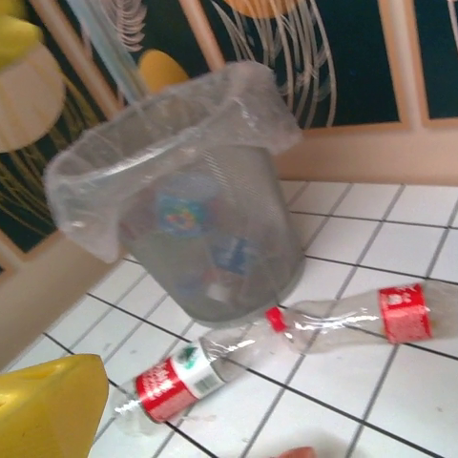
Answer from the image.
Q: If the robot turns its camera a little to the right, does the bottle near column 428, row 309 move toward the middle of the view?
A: yes
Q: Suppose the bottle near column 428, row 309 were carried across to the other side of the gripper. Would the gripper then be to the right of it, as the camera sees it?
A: yes
